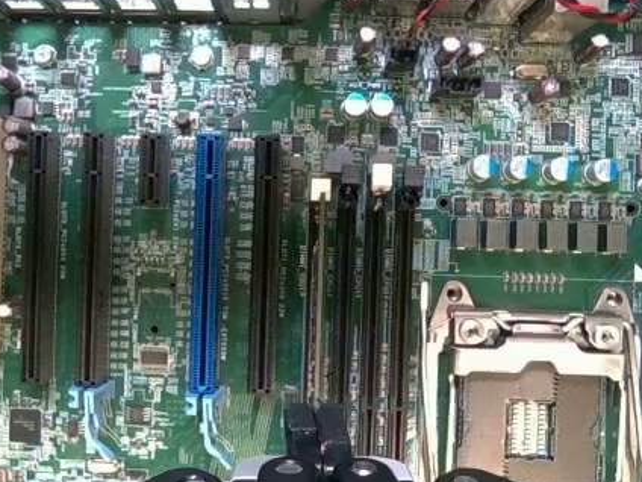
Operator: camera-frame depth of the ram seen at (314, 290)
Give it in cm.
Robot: 21.3 cm
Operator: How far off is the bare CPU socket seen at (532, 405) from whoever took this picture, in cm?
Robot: 21.6 cm
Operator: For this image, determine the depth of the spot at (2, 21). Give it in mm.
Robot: 211 mm
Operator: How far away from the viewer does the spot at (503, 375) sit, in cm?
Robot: 21.4 cm
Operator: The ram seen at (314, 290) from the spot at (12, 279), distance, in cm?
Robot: 11.1 cm
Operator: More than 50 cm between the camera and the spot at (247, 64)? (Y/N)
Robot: N
